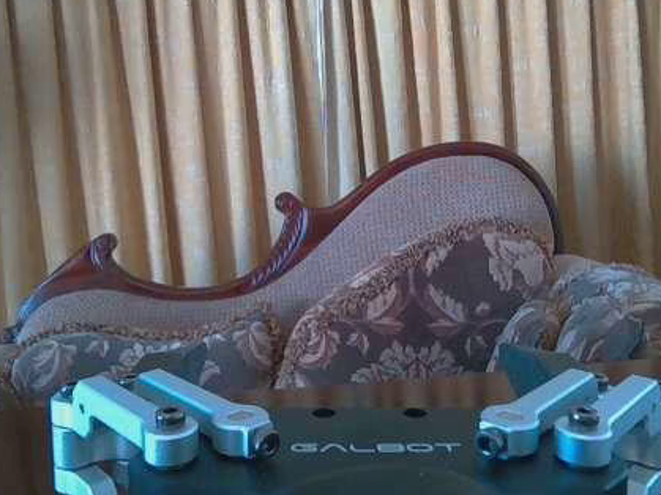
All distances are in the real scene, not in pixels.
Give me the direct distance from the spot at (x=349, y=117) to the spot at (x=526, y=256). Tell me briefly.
About 1.02 m.

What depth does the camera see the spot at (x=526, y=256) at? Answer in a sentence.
It's roughly 1.60 m from the lens.

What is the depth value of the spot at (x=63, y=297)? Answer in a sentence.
Its depth is about 1.84 m.

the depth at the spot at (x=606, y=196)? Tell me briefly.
Depth: 2.44 m.

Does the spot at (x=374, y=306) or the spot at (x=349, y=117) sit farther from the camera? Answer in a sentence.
I'd go with the spot at (x=349, y=117).

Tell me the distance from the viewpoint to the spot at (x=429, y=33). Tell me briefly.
2.36 m or so.

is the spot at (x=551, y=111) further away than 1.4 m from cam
yes

